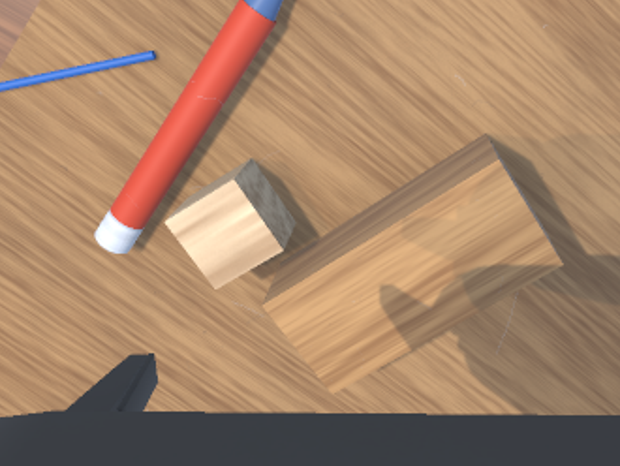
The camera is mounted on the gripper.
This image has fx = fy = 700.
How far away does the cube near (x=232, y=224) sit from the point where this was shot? About 26.2 cm.
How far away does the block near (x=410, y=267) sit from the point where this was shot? About 24.8 cm.
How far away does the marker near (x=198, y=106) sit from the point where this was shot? About 26.6 cm.
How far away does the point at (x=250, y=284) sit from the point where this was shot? About 30.5 cm.
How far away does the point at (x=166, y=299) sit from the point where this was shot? About 31.3 cm.
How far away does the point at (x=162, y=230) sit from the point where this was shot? About 30.2 cm.
